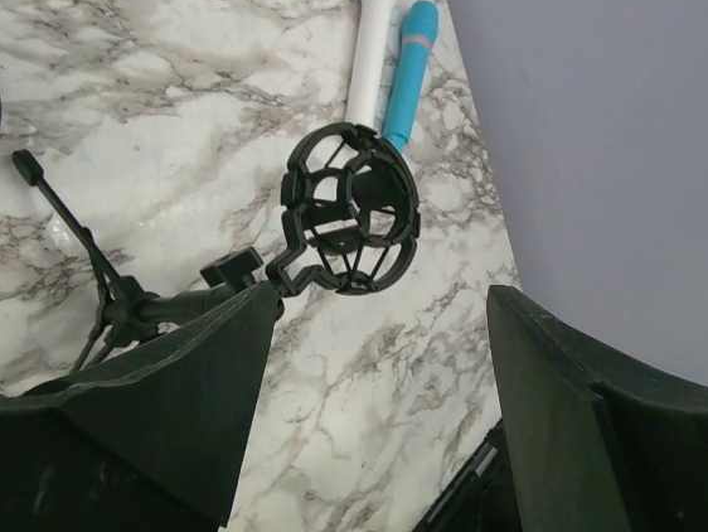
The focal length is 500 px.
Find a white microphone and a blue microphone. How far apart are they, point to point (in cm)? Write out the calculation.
White microphone: at (374, 34), depth: about 55.0 cm
Blue microphone: at (410, 66), depth: about 60.2 cm
Offset across the image: about 4.4 cm
Depth offset = 60.2 - 55.0 = 5.2 cm
Straight-line distance = sqrt(offset across the image^2 + depth offset^2) = sqrt(4.4^2 + 5.2^2) = 6.8 cm
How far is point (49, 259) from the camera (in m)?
0.32
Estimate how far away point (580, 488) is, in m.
0.07
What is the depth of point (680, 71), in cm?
62.6
